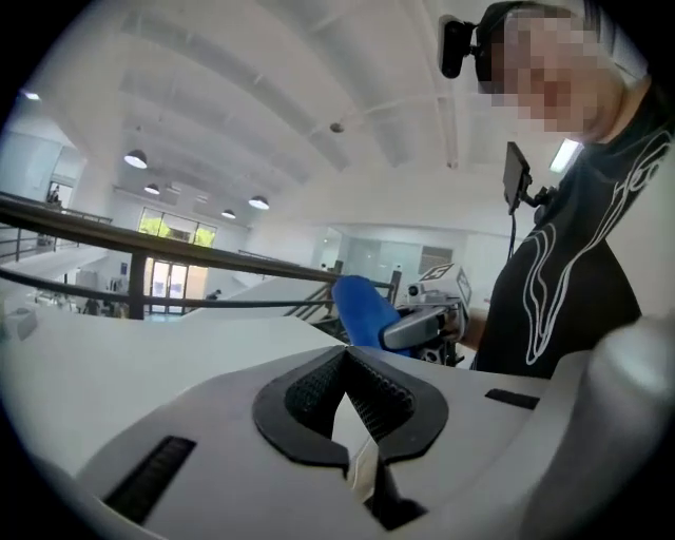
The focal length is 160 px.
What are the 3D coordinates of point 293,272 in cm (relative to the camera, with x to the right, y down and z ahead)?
(-29.1, 2.1, 95.1)

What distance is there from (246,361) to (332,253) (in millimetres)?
5242

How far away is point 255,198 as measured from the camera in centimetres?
386.2

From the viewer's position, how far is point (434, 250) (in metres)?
4.49

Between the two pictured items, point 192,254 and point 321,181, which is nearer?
point 192,254

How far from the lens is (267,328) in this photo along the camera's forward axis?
0.62 metres

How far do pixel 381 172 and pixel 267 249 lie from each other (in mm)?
4838

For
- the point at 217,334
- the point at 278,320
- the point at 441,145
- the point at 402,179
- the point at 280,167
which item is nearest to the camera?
the point at 217,334

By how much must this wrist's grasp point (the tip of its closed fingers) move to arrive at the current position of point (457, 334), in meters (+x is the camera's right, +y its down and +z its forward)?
(0.162, 0.043, 0.085)

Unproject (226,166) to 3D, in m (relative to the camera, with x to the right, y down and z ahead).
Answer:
(-3.726, -3.342, 3.975)

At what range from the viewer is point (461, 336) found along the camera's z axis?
0.19 metres

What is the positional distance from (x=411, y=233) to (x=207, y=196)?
24.668ft

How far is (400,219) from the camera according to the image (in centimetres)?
315.9

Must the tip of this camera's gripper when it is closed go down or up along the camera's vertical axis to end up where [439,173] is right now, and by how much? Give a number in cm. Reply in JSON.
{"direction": "up", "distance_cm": 204.8}

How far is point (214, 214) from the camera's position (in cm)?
550.8

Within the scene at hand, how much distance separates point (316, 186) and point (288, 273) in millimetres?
4500

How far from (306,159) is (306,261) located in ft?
9.66

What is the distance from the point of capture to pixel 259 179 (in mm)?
4824

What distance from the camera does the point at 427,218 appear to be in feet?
9.34

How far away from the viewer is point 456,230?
2.58 meters

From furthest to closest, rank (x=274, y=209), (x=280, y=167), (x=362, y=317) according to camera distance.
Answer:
1. (x=274, y=209)
2. (x=280, y=167)
3. (x=362, y=317)

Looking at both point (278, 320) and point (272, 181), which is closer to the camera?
point (278, 320)

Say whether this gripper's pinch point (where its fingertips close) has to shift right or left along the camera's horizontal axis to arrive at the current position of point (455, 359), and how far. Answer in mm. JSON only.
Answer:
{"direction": "right", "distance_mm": 165}

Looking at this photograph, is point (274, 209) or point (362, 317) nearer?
point (362, 317)

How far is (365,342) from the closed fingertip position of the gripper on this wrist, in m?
0.06

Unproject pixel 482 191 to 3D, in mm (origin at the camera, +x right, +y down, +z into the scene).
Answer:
(2669, -1475, 2260)

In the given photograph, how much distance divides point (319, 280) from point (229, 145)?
194.10 inches
